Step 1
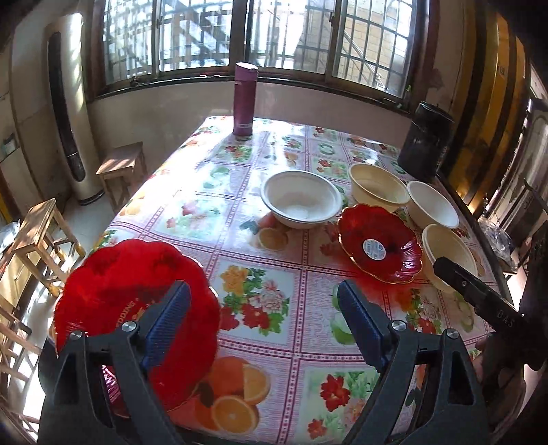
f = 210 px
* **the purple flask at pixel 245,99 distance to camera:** 20.6 inches
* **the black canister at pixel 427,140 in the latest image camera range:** 17.8 inches
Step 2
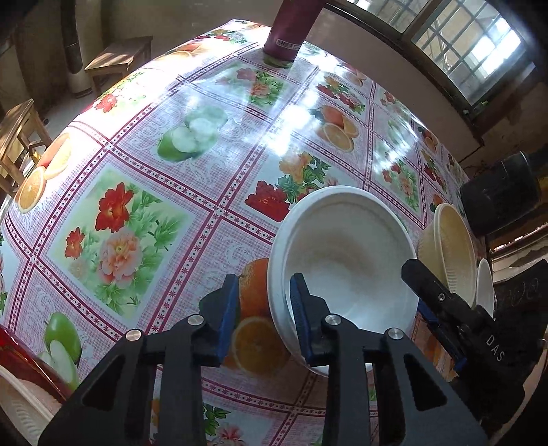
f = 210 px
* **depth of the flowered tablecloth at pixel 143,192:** 5.8 inches
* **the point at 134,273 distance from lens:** 5.0 inches
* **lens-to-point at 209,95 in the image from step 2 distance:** 8.0 inches
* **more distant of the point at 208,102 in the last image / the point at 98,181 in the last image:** the point at 208,102 in the last image
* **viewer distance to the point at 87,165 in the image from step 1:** 50.3 inches
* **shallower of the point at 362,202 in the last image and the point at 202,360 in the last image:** the point at 202,360 in the last image
